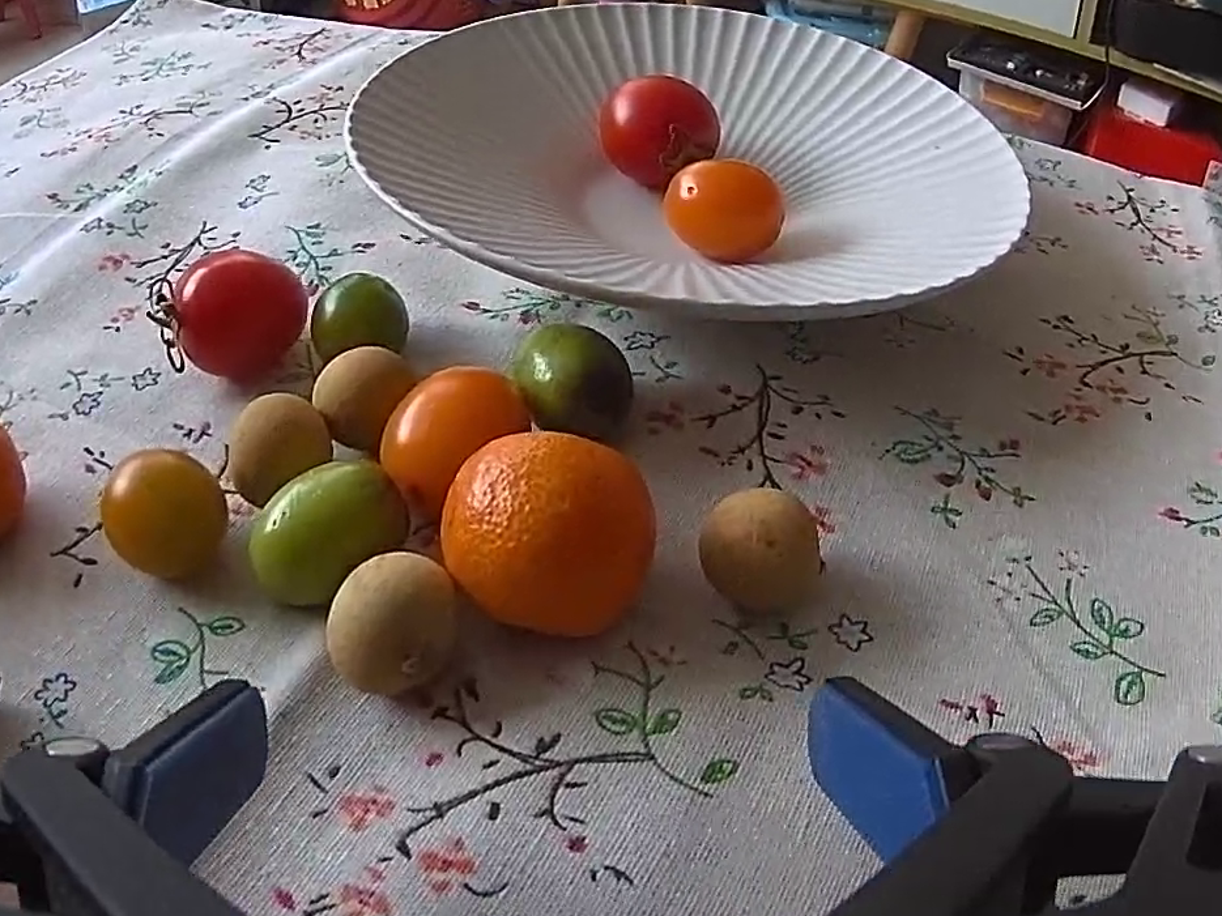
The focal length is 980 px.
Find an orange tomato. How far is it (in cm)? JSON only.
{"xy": [722, 207], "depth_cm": 26.8}
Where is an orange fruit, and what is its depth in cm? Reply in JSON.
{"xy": [546, 519], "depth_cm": 17.2}
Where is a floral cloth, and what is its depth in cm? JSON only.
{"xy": [1179, 478], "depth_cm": 21.3}
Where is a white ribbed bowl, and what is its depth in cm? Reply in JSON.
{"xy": [475, 136], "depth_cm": 30.5}
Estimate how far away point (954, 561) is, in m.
0.201
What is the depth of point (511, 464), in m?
0.180
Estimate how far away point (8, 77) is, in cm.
145.4
